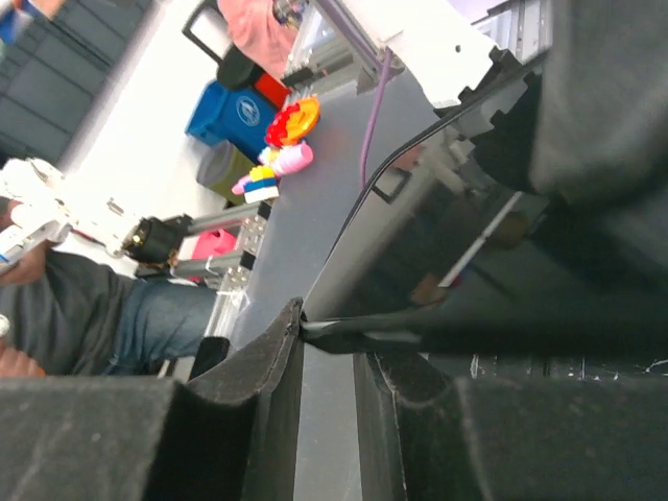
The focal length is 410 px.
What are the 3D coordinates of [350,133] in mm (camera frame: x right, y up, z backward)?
(29, 222, -749)

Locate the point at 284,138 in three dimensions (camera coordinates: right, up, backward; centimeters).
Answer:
(-9.9, 22.9, -80.4)

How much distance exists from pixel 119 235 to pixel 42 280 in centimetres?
19.8

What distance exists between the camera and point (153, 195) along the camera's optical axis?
7.174 ft

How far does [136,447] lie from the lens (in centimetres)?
3.1

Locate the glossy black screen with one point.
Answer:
(438, 240)

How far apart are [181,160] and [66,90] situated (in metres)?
0.620

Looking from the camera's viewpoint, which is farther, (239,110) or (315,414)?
(239,110)

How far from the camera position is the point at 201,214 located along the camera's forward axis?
7.833 feet

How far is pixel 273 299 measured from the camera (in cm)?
67.7

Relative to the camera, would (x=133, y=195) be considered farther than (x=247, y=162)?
No

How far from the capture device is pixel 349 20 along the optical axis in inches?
26.15

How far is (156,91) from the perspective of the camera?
87.14 inches

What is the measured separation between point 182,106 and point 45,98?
69.0cm

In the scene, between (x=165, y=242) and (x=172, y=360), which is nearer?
(x=165, y=242)

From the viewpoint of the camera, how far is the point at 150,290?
3.294 feet

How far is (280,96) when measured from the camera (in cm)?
186.0

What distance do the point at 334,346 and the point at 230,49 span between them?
1.810 m
